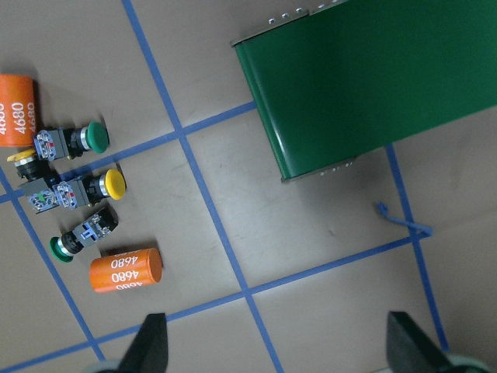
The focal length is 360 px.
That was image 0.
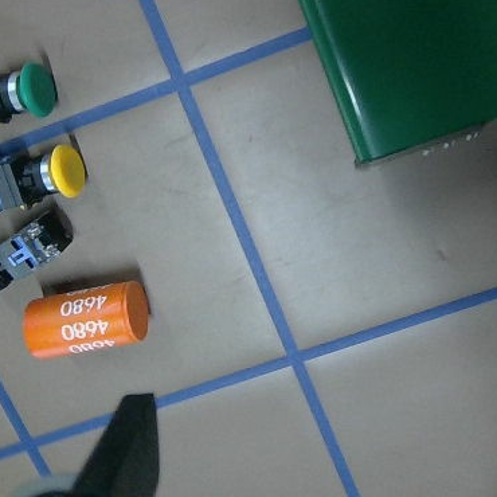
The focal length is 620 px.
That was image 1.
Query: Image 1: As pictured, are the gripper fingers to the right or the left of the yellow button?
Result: right
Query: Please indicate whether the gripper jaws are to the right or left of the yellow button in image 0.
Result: right
